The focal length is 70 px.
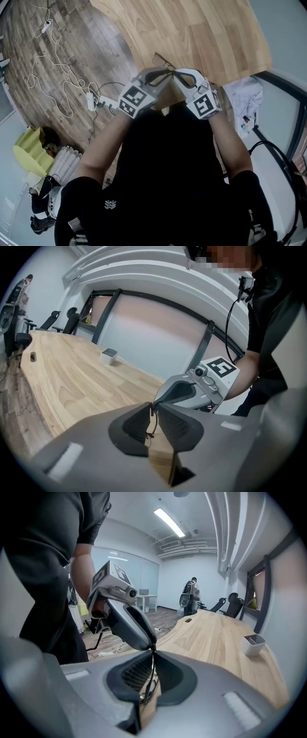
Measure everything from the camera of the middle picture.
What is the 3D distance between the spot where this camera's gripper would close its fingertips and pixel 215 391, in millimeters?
114

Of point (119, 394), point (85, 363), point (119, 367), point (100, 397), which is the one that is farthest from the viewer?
point (119, 367)

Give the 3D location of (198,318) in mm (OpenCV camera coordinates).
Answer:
(716, -770, 892)

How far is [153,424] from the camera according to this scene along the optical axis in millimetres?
205

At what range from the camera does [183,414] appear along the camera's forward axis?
0.204ft

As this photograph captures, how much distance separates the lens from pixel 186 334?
3.262ft

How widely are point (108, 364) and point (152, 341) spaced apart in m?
0.791

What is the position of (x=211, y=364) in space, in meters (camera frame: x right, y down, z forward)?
(0.135, -0.009, 0.141)

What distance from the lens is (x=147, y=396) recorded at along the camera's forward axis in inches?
13.54

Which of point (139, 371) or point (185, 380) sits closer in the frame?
point (185, 380)

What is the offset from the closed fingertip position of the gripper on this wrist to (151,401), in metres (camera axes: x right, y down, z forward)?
(-0.014, 0.104, 0.211)

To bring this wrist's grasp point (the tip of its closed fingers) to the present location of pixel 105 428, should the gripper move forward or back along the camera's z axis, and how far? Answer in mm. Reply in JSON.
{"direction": "back", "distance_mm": 71}

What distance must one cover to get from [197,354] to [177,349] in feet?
0.938

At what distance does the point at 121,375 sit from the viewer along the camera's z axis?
417 mm

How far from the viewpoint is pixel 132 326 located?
1075 mm

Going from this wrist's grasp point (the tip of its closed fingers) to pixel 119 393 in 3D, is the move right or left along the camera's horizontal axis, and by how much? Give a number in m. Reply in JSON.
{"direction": "left", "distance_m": 0.143}

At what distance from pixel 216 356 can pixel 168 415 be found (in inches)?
55.15

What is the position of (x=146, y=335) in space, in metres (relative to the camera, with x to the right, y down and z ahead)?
(-0.109, -0.497, 1.072)

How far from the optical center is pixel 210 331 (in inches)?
33.47

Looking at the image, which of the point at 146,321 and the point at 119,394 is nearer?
the point at 119,394

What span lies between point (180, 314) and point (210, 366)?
3.982 ft

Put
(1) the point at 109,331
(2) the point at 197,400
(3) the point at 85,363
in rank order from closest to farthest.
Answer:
(2) the point at 197,400 → (3) the point at 85,363 → (1) the point at 109,331

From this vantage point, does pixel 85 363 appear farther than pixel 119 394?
Yes

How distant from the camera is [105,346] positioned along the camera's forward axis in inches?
46.65

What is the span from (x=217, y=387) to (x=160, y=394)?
0.387ft

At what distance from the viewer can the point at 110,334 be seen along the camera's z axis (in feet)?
3.740

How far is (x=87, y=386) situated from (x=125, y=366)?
14.81 inches
